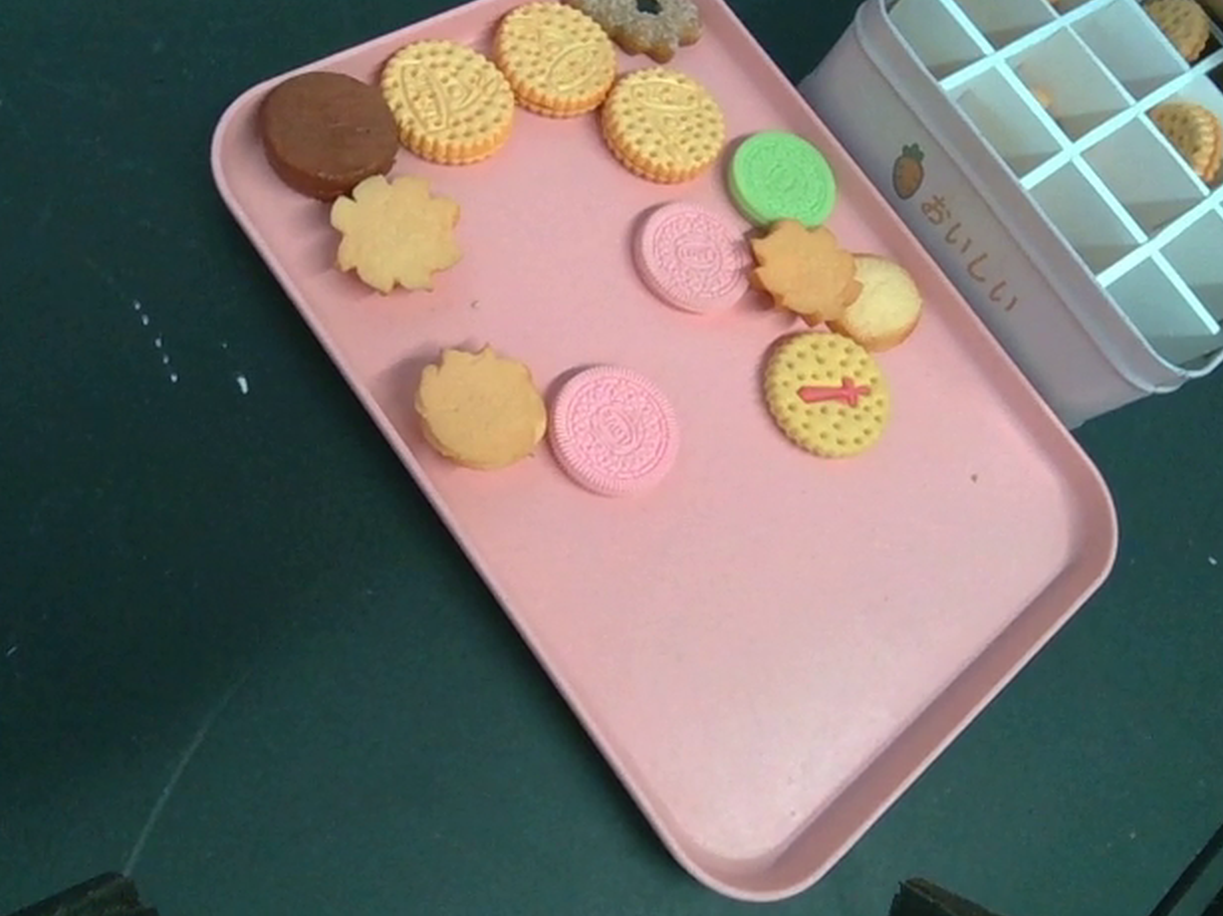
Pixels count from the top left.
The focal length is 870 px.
> What horizontal direction, left or right, takes the pink tray at x=779, y=614 to the white divided box at x=1192, y=245 in this picture?
Right.
> The orange cookie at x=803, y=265 stays where it is. Does the white divided box at x=1192, y=245 need to be moved left or right to reach it?
Left.
> The pink tray at x=779, y=614 remains still. In the picture, must the orange cookie travel down or up to get to it?
Down.
